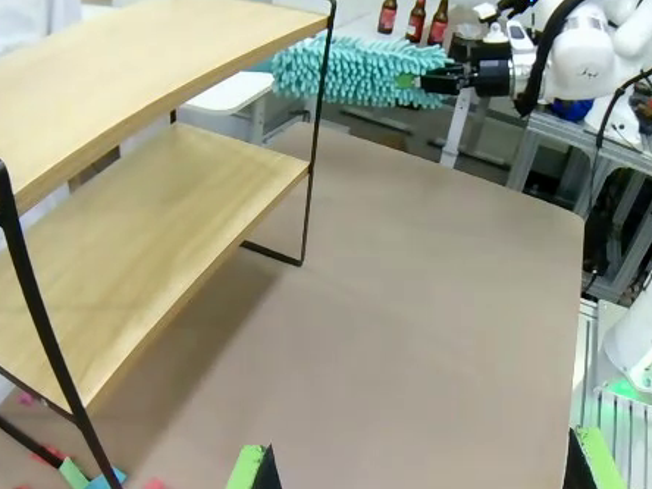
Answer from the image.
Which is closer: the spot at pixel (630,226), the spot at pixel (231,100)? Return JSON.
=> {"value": "spot at pixel (231,100)"}
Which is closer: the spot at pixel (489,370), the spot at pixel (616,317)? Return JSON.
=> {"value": "spot at pixel (489,370)"}
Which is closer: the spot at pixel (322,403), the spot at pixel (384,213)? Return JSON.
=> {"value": "spot at pixel (322,403)"}
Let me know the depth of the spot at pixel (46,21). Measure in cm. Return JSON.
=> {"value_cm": 61.5}
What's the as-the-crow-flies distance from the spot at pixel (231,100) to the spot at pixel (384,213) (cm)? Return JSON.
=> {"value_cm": 48.9}
